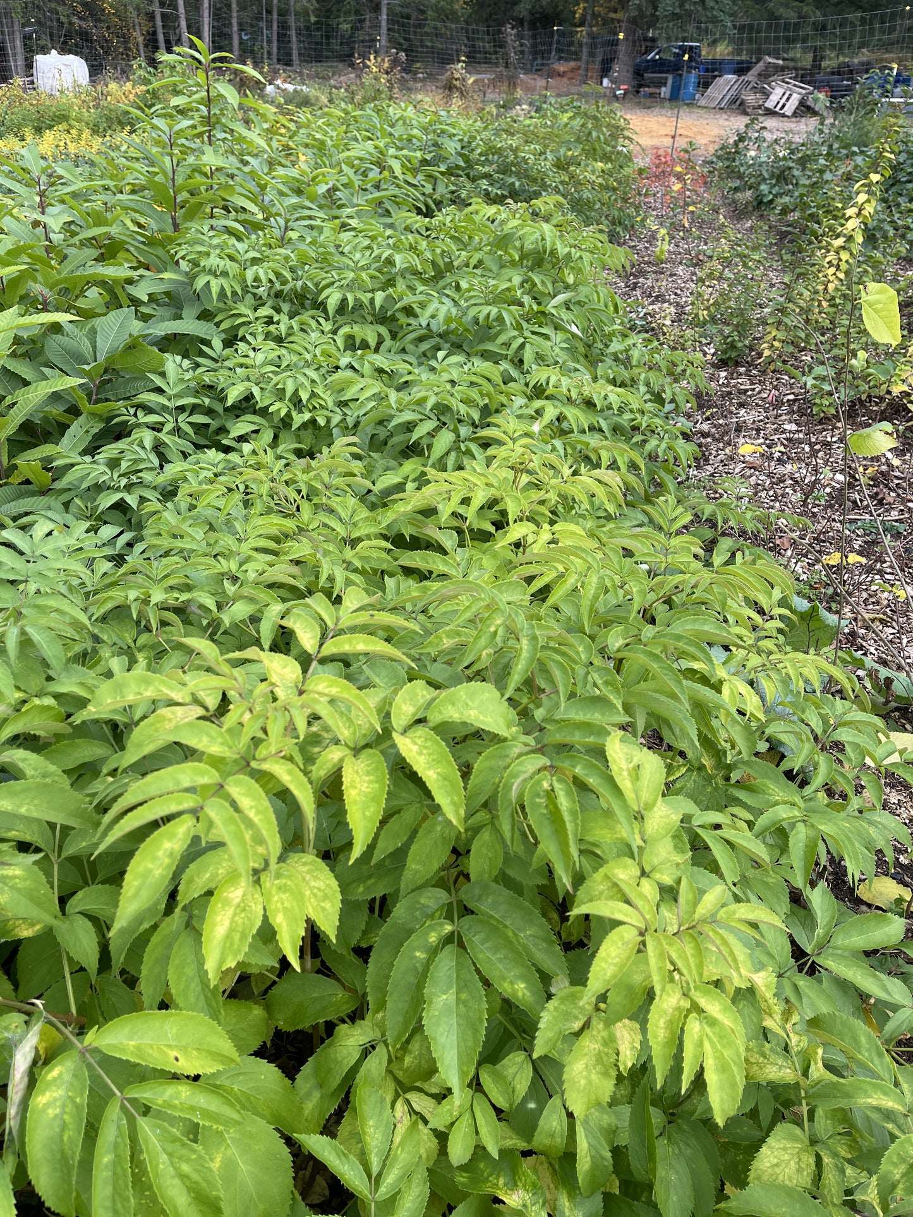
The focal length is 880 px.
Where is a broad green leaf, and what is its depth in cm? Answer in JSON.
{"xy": [454, 1017], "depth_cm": 58.3}
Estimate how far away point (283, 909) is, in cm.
56.7
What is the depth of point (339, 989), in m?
0.614
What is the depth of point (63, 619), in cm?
65.9
